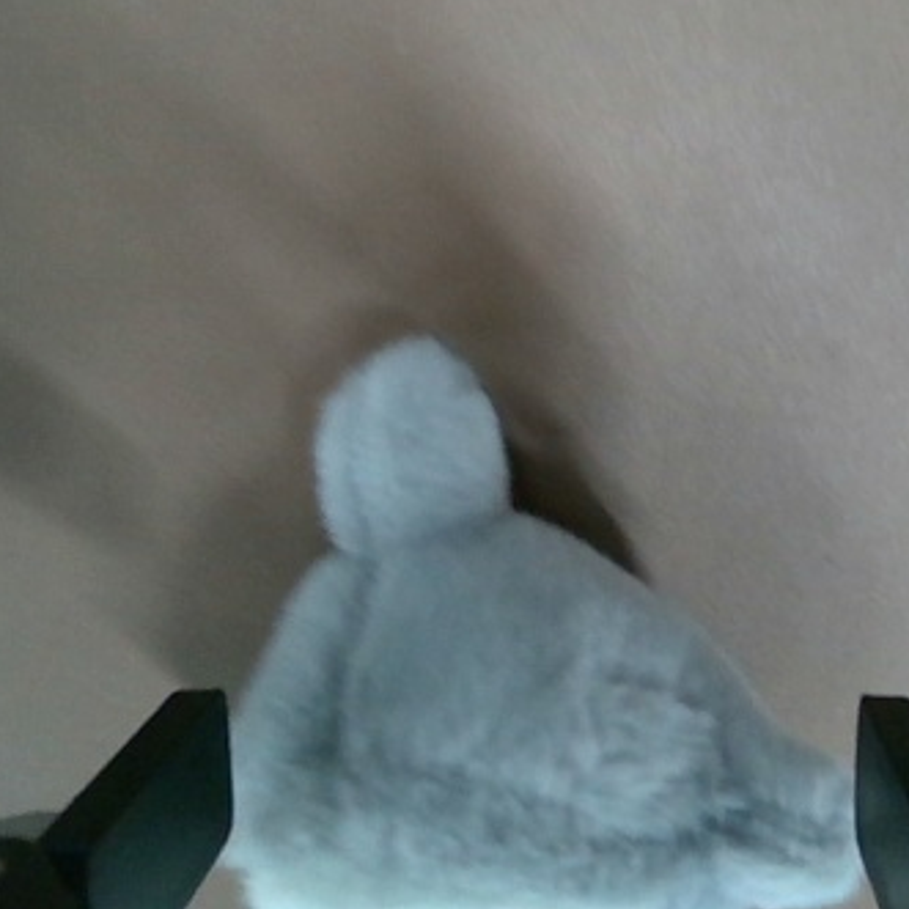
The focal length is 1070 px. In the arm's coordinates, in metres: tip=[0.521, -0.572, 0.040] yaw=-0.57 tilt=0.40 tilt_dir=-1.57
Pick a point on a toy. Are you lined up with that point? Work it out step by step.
Toy: pixel (523, 756)
Spot straight below the gripper: (543, 754)
Gap right in the image ≈ -0.004 m
Gap up in the image ≈ 0.013 m
Image right, in the arm's axes = (cos(yaw), sin(yaw)) = (cos(-0.57), sin(-0.57)) = (0.842, -0.540)
Image up, in the arm's axes = (-sin(yaw), cos(yaw)) = (0.540, 0.842)
Move = gap right × image right + gap up × image up = -0.004 × (0.842, -0.540) + 0.013 × (0.540, 0.842) = (0.004, 0.013) m
New position = tip + move = (0.521, -0.572) + (0.004, 0.013) = (0.525, -0.559) m
Length of the move = √(0.004² + 0.013²) = 0.014 m
Lined up (within 0.02 m)? 0.014 < 0.02, so yes
